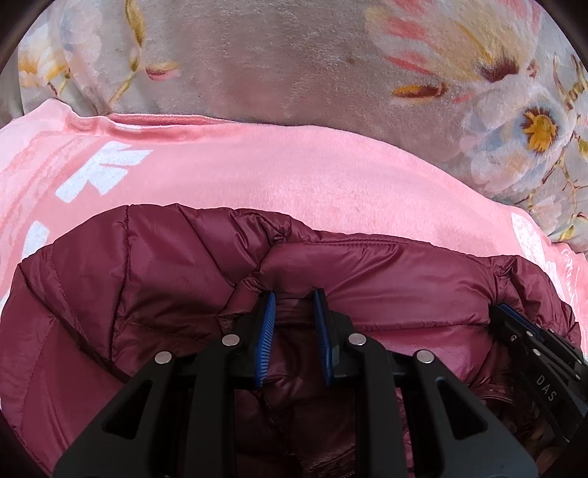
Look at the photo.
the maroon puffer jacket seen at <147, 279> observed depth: 92 mm
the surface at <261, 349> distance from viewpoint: 74 mm
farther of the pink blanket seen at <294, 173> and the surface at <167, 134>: The surface at <167, 134>
